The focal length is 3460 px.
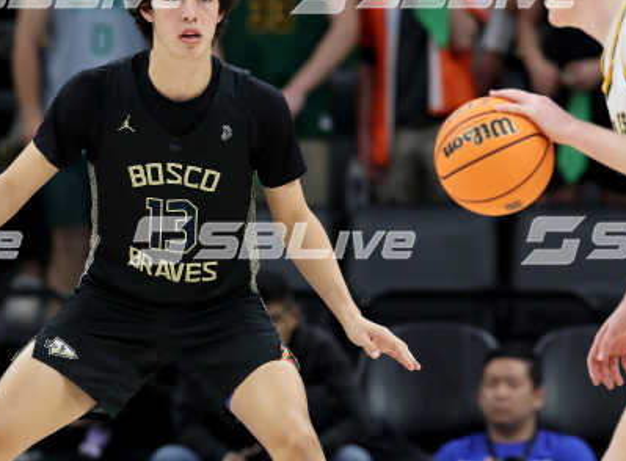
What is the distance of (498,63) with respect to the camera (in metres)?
19.2

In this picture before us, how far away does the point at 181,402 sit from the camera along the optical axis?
16631 millimetres

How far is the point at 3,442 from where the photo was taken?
10.4m

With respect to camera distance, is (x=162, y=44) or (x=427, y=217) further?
(x=427, y=217)

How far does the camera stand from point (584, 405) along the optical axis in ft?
56.4

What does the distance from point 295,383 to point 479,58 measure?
901cm

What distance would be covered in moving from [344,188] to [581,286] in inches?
68.4

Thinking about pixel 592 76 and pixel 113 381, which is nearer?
pixel 113 381

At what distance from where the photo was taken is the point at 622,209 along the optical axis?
18.2m

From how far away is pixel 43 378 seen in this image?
10.5 meters

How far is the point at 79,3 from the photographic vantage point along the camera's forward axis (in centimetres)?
1805

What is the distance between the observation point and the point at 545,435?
632 inches

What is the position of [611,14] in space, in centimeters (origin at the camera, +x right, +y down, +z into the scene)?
(83, -60, 964)

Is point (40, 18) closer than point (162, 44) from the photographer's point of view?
No

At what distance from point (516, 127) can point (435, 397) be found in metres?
8.02

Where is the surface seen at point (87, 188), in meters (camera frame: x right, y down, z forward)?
(-1.18, -0.22, 17.98)

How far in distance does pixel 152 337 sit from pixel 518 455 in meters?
5.32

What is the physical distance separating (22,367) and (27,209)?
8.81 meters

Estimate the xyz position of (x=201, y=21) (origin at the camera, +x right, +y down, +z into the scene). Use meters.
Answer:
(-0.34, -0.65, 10.66)

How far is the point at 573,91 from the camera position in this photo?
18.4 m

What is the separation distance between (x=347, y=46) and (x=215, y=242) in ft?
25.0
